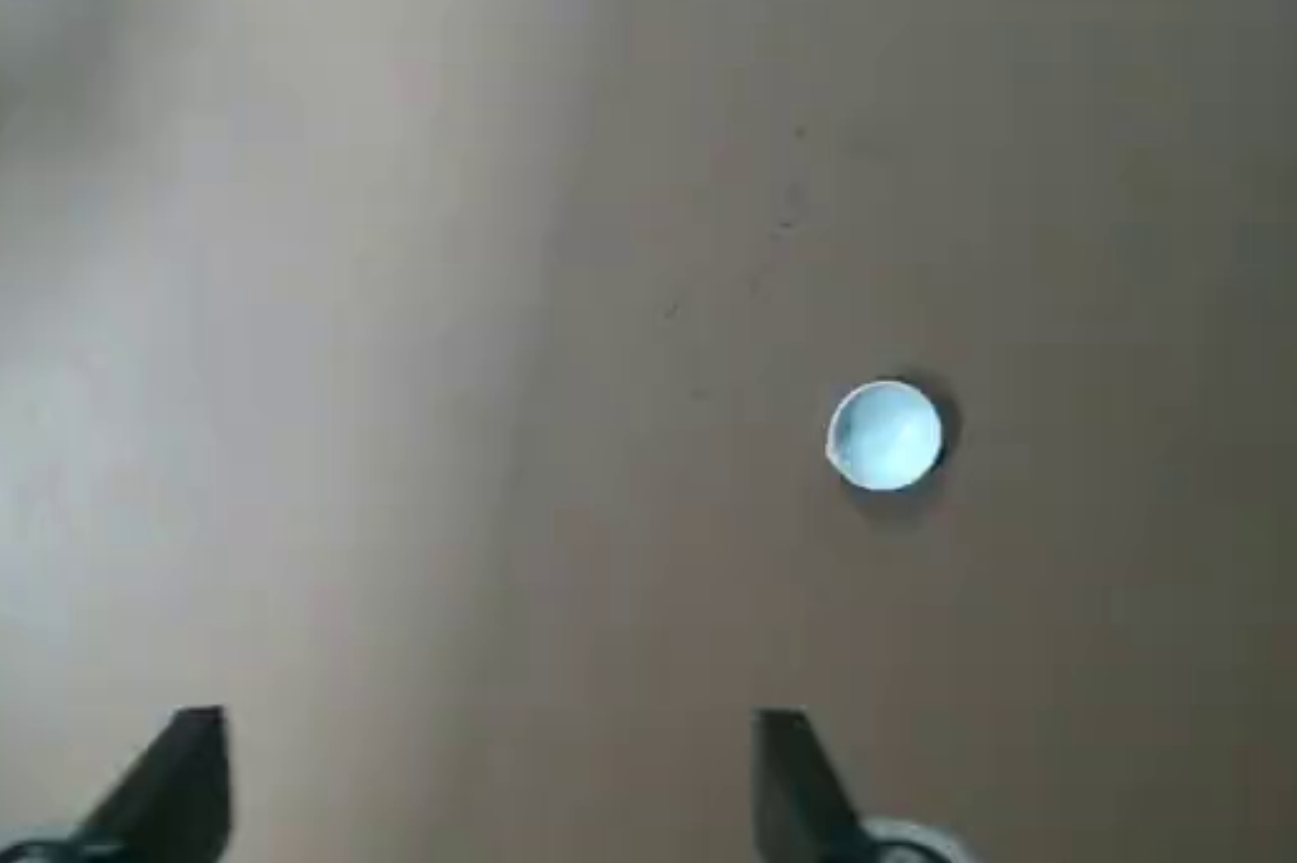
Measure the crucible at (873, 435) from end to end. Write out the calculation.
True size ≈ 6.6 cm
Edge pixels: (829, 435), (942, 435)
Apparent size = 942 - 829 = 113 px
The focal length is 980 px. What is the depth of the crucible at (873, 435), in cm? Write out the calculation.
Distance = focal length * true size / apparent size = 980 * 6.6 / 113 = 57.2 cm
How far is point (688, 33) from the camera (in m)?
0.582
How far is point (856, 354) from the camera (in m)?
0.599
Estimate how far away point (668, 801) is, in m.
0.632
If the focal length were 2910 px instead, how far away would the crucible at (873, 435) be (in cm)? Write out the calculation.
Distance = focal length * true size / apparent size = 2910 * 6.6 / 113 = 170.0 cm
